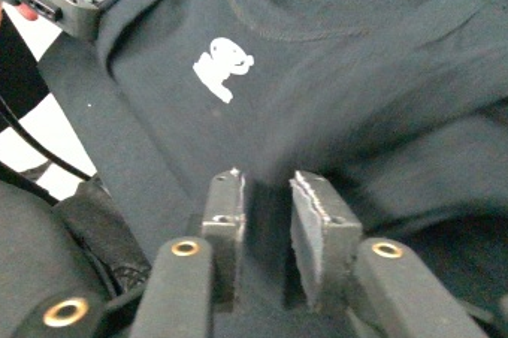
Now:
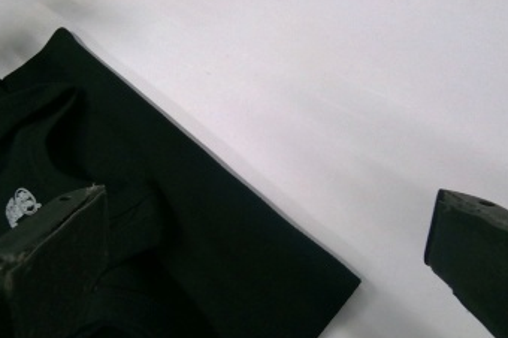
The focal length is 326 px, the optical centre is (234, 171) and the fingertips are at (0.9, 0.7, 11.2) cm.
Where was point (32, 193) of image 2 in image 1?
[237, 44]
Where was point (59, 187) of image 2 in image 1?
[285, 28]
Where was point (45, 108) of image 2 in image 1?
out of view
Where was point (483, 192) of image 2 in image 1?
out of view
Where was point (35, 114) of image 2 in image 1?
out of view
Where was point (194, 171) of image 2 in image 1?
out of view
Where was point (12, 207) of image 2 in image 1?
[209, 63]
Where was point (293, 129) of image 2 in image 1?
out of view
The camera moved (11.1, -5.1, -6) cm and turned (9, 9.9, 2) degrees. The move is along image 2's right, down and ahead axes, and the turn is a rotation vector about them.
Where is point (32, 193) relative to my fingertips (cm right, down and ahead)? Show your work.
Same point in image 1: (237, 44)
Lens distortion: small
With the camera's turn undone = (237, 44) rotated by (-9, -9.9, -2) degrees = (178, 100)
Disparity in x = 178 - 32 = 146 px
Pixels from centre = 178 - 234 = -56 px
Depth = (focal length × move right - pixels from centre × move ahead) / disparity = (326 × 11.1 - (-56) × (-6)) / 146 = (3618.6 - 336) / 146 = 3282.6 / 146 = 22.5 cm
Right of the camera ≈ -14.1 cm
Down from the camera ≈ 1.5 cm
Offset = (right, down, depth) - fingertips = (-14.1, 1.5, 22.5) - (0.9, 0.7, 11.2) = (-15.0, 0.8, 11.3) cm
Between the fingers? no
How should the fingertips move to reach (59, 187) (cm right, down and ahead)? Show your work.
Same point in image 1: (285, 28)
Lens distortion: small
With the camera's turn undone = (285, 28) rotated by (-9, -9.9, -2) degrees = (223, 86)
Disparity in x = 223 - 59 = 164 px
Pixels from centre = 223 - 234 = -11 px
Depth = (focal length × move right - pixels from centre × move ahead) / disparity = (326 × 11.1 - (-11) × (-6)) / 164 = (3618.6 - 66) / 164 = 3552.6 / 164 = 21.7 cm
Right of the camera = (x - centre x) × depth / focal length = (59 - 234) × 21.7 / 326 = -11.6 cm
Down from the camera = (y - centre y) × depth / focal length = (187 - 171) × 21.7 / 326 = 1.1 cm
Offset = (right, down, depth) - fingertips = (-11.6, 1.1, 21.7) - (0.9, 0.7, 11.2) = (-12.5, 0.4, 10.5) cm
Between the fingers? no
